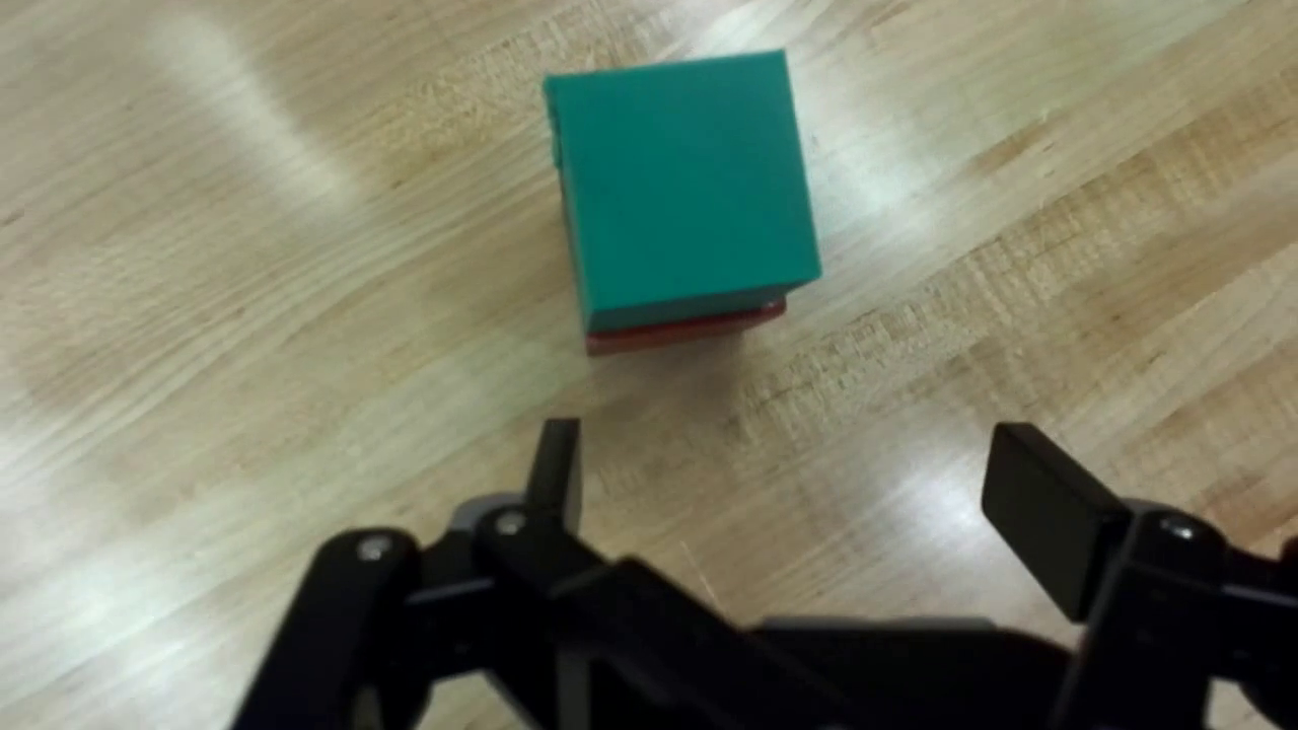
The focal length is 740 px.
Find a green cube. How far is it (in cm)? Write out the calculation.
Pixel: (677, 153)
Endpoints: (566, 207), (803, 167)
Size in pixels = √((803 − 566)² + (207 − 167)²) = 240 px
Actual size ≈ 4.5 cm
Distance from the camera = focal length × actual size / size in pixels = 740 × 4.5 / 240 = 13.9 cm
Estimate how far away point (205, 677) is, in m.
0.218
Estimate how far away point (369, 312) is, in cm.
22.5
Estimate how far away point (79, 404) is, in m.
0.217
